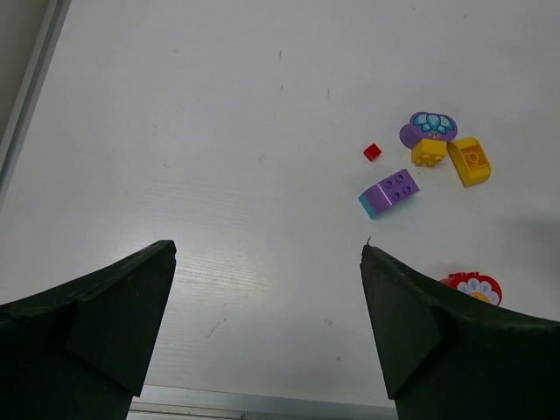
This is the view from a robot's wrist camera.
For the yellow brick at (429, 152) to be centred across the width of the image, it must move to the left.
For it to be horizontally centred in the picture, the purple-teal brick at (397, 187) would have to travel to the left.
